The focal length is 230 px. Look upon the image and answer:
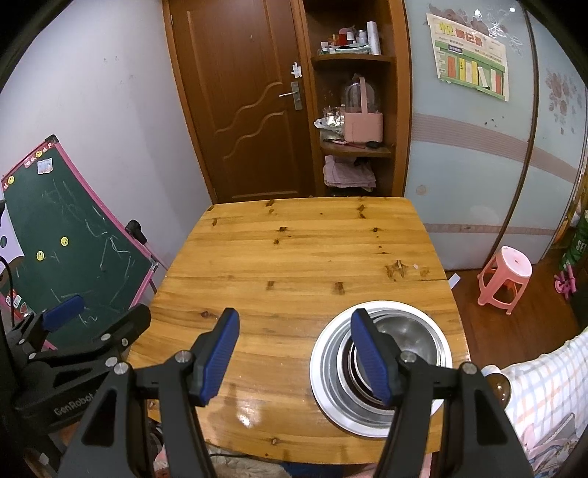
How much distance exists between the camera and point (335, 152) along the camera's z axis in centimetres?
87.6

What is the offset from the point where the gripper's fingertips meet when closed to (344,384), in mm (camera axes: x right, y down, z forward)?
(60, 126, 111)

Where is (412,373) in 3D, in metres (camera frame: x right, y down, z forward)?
(0.043, 0.044, 0.066)

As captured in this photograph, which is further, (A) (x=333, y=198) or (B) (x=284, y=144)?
(B) (x=284, y=144)

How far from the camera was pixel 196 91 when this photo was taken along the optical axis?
44.98 inches

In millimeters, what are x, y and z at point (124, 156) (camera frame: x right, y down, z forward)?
(-865, -490, 814)

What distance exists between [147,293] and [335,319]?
1.072 metres

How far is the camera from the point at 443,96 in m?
0.555

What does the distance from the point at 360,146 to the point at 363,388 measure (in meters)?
0.943

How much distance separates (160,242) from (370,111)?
1.312 meters

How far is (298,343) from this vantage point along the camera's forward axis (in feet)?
1.162

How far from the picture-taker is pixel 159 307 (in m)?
0.440

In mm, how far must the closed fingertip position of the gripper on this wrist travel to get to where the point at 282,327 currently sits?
269

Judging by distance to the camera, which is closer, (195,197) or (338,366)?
(338,366)

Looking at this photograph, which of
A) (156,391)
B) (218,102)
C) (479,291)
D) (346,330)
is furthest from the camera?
(218,102)

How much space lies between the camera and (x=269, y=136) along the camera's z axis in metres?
1.377

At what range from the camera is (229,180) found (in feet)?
5.396

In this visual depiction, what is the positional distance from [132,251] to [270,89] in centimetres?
121.2

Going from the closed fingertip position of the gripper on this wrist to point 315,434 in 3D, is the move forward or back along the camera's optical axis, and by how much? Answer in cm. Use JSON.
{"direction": "forward", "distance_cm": 11.2}

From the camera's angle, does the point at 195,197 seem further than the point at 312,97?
Yes

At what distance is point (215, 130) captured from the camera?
1.360 metres

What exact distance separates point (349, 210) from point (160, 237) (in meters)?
1.107

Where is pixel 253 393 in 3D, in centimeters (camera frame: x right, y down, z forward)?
(-6.5, 21.8, 29.7)

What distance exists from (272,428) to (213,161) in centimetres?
170.2

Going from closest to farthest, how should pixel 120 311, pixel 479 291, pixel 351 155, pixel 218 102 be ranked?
pixel 120 311
pixel 351 155
pixel 479 291
pixel 218 102

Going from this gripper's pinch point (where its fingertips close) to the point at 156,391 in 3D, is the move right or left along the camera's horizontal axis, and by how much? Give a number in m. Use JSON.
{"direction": "left", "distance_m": 0.054}

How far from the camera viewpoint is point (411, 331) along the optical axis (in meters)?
0.246
